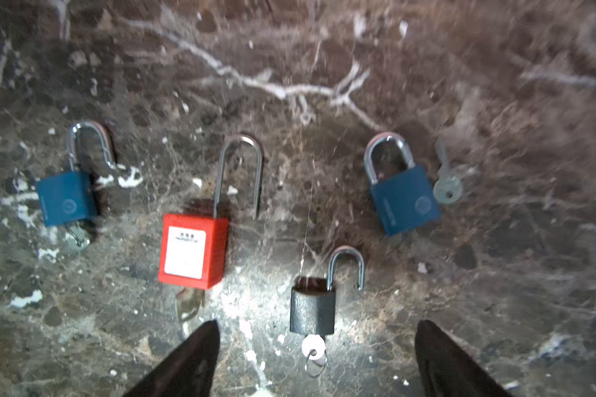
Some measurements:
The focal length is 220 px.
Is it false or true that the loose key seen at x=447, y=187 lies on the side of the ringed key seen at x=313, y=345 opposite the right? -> false
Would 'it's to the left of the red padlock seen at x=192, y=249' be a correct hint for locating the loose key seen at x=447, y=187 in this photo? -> no
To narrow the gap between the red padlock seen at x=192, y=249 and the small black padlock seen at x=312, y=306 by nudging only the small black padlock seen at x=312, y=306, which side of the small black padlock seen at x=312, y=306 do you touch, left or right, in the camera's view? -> right
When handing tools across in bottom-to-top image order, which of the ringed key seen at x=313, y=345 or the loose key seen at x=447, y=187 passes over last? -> the loose key
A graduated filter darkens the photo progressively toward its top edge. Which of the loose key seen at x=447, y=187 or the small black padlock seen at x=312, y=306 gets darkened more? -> the loose key
